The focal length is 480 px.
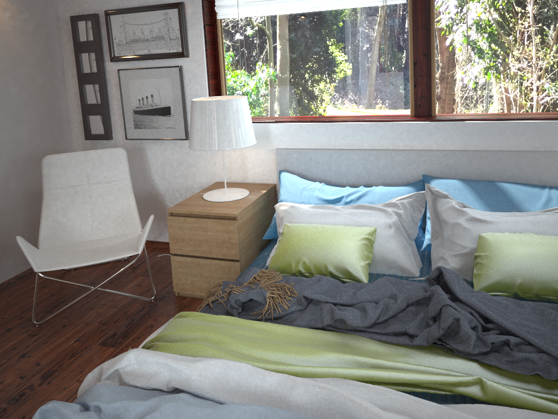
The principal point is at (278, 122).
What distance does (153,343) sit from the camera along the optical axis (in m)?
1.59

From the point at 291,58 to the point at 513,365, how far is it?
2.13 metres

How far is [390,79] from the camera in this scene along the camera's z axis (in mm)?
2892

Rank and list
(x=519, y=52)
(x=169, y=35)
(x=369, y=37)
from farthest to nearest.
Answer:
(x=169, y=35) > (x=369, y=37) > (x=519, y=52)

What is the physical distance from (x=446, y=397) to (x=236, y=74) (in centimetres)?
230

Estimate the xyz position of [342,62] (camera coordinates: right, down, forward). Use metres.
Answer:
(0.40, -0.38, 2.97)

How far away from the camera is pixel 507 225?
208 cm

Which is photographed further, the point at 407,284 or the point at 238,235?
the point at 238,235

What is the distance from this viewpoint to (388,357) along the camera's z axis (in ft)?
4.84

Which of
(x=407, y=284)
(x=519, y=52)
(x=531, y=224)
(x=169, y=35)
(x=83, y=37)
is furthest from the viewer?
(x=83, y=37)

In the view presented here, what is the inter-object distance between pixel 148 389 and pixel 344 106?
1.98m

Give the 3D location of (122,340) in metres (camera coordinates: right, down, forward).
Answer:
(-0.76, 1.05, 2.31)

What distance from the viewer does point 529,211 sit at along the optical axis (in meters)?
2.34

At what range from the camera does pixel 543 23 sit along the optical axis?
102 inches

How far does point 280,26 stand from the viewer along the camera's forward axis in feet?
10.1

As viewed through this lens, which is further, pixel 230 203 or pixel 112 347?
pixel 230 203

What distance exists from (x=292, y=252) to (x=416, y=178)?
0.96 m

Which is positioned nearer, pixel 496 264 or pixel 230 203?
pixel 496 264

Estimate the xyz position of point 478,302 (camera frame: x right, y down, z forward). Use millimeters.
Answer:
(658, 592, 1570)

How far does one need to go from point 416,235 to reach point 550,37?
4.30 ft

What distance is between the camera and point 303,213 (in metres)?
2.47

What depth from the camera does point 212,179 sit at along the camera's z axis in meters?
3.24

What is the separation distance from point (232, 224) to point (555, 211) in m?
1.55
